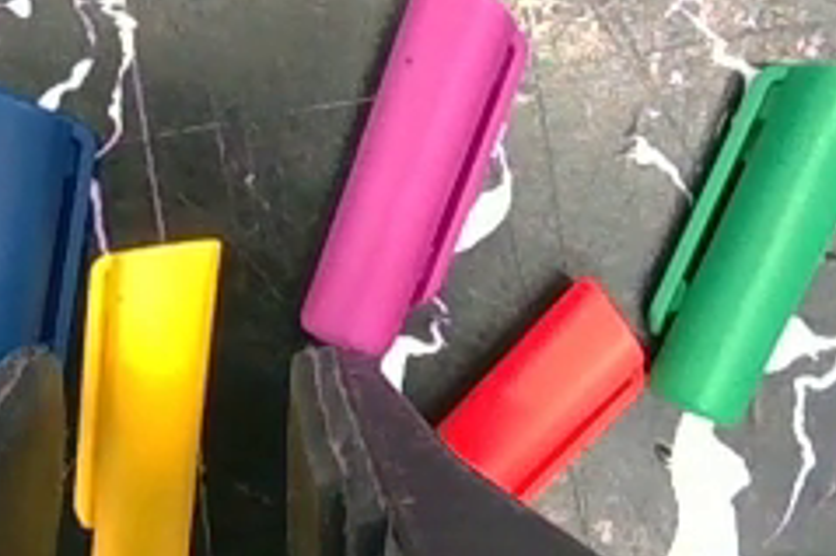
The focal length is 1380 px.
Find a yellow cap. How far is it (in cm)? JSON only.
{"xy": [148, 337], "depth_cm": 15.1}
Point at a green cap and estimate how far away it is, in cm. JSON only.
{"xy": [809, 127], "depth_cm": 14.5}
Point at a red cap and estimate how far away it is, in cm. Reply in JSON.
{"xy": [575, 372], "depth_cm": 14.9}
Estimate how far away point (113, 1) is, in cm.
15.6
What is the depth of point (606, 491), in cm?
16.1
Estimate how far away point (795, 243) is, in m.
0.15
